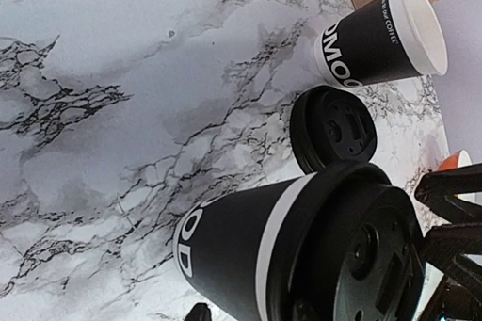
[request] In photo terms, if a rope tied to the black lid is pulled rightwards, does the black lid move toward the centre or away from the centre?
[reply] away from the centre
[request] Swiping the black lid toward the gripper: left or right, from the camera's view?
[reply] left
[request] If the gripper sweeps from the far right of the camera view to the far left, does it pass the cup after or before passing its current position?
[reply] before
